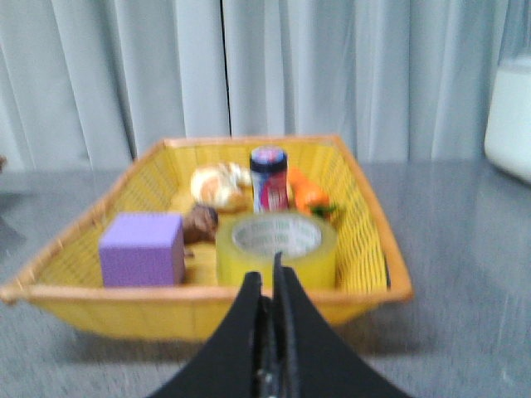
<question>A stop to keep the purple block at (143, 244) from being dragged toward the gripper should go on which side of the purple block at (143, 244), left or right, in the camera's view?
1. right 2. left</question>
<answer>1</answer>
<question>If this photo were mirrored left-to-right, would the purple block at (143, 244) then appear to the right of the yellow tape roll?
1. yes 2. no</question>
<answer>1</answer>
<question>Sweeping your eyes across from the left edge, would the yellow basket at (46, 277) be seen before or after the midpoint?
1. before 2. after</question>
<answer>1</answer>
